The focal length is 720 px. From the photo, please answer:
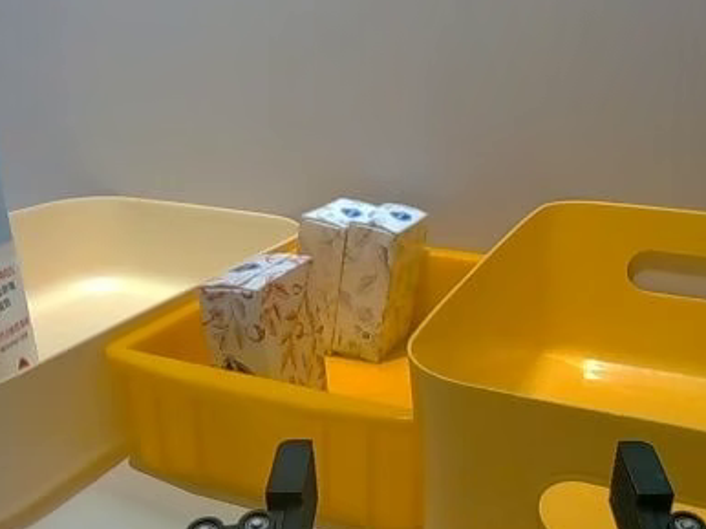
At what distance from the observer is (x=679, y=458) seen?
0.671 feet

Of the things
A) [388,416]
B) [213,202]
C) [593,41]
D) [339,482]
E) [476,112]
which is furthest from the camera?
[213,202]

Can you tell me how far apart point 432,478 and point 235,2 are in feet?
1.399

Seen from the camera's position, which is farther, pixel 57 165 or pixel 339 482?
pixel 57 165

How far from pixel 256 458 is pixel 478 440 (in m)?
0.149

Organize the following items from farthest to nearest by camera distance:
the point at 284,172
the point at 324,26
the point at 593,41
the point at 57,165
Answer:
the point at 57,165 > the point at 284,172 > the point at 324,26 > the point at 593,41

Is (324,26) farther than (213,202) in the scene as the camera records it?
No

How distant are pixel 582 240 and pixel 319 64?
0.233m

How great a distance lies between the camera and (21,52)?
2.215 ft

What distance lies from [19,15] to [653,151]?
1.776 feet

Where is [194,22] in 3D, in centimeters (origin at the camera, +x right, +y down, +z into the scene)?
(-12.1, -18.7, 58.7)

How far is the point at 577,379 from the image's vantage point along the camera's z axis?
482 millimetres

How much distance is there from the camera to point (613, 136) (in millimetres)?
468

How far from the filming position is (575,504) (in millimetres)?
352

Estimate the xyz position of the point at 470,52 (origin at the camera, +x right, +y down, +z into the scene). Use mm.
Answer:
(81, -144, 496)

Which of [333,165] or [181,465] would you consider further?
[333,165]

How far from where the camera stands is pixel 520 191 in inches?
19.89

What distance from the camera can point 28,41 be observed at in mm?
668

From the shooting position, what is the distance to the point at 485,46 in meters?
0.490

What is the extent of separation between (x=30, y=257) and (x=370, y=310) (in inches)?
12.42

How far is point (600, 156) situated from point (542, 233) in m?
0.065

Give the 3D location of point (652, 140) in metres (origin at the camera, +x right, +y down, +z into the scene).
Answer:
(0.194, -0.081, 0.457)

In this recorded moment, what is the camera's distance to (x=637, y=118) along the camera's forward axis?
45.8 centimetres
